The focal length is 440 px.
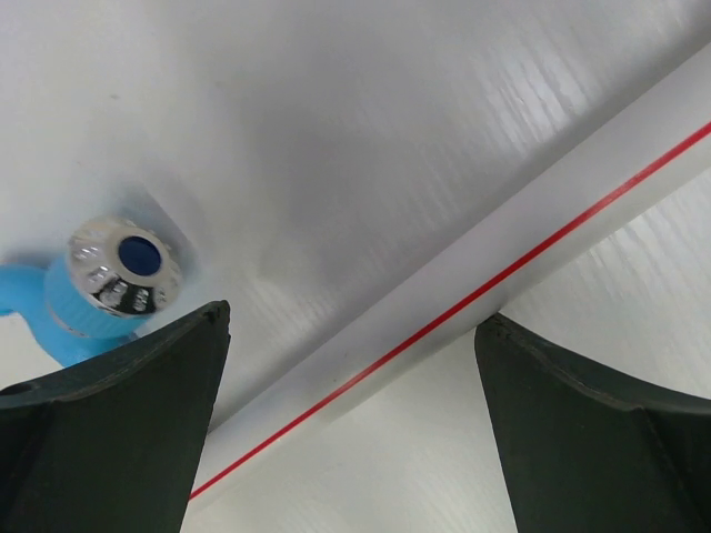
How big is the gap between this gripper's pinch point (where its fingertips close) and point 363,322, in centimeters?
0.8

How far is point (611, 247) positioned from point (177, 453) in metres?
0.14

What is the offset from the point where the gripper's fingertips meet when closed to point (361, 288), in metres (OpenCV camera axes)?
(0.004, -0.010, 0.013)

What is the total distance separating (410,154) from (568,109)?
4.9 cm

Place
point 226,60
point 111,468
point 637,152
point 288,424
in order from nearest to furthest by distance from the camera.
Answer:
point 111,468
point 637,152
point 226,60
point 288,424

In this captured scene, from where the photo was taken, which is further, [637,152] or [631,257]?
[631,257]

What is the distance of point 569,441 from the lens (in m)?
0.08

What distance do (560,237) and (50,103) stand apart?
0.18m

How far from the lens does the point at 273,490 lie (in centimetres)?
20.7

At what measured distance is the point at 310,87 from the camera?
0.14m

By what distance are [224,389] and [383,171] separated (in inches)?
4.60

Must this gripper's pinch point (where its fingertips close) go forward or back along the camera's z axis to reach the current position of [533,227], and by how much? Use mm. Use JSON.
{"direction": "back", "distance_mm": 20}

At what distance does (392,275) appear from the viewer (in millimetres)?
158

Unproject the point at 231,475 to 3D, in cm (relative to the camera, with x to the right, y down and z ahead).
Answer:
(-5.3, 8.8, 18.1)

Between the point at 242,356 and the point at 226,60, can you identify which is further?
the point at 242,356

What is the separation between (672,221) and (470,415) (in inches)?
3.93

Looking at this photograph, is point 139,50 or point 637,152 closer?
point 637,152

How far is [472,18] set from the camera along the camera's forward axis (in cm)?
12.7

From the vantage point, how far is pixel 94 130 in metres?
0.16

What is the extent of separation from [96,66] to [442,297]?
143 millimetres

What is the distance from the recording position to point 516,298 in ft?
0.51

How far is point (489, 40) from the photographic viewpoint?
0.13 meters

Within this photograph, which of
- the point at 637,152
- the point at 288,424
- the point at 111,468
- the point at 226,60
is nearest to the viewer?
the point at 111,468

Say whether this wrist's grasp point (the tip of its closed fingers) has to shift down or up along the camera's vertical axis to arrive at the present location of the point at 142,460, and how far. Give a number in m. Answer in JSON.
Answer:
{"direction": "down", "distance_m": 0.024}

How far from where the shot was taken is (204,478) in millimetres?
185

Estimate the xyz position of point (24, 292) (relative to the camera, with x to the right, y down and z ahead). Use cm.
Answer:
(-12.5, 1.0, 16.2)

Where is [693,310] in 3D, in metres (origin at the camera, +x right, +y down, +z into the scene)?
(0.114, 0.015, 0.145)
